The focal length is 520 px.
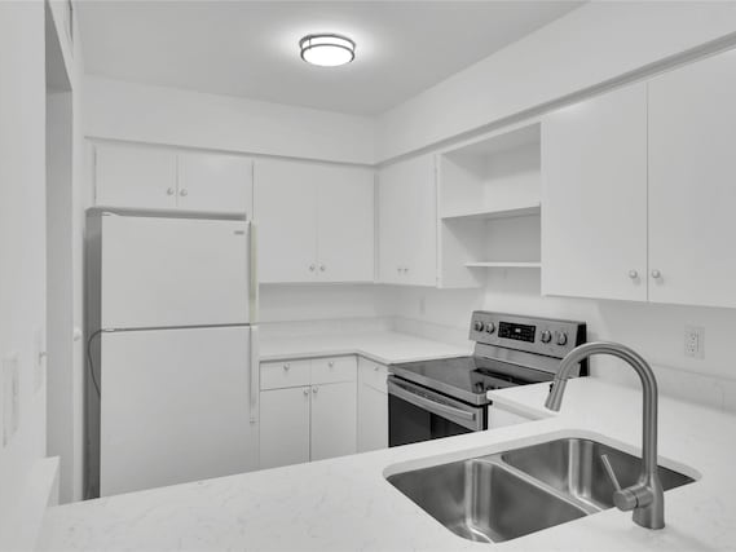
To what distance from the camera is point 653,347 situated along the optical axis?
2092 millimetres

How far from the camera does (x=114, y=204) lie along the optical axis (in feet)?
9.59

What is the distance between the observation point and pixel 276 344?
10.9 ft

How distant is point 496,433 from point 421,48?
1841 millimetres

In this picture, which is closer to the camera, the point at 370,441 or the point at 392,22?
the point at 392,22

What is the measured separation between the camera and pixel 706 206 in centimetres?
159

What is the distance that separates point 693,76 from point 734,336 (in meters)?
0.91

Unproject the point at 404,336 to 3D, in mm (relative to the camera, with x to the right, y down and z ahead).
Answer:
(259, 434, 3689)

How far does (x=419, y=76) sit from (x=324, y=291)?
65.5 inches

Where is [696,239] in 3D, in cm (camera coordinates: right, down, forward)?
(104, -11, 162)

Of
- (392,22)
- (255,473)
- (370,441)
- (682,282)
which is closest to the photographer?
(255,473)

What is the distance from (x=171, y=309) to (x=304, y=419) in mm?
1042

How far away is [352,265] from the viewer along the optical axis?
3566 mm

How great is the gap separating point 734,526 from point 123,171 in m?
3.08

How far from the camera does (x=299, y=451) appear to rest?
2.98 m

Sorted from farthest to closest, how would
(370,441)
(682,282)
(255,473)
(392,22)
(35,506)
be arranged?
1. (370,441)
2. (392,22)
3. (682,282)
4. (255,473)
5. (35,506)

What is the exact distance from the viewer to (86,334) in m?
2.67

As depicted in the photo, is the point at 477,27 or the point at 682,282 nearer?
the point at 682,282

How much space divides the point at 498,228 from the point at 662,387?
1.27 m

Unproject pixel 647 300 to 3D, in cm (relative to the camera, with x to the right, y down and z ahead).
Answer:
(96, 8, 177)

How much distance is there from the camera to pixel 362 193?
362 cm

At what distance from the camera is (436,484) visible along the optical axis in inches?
53.0

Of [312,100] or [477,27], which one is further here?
[312,100]
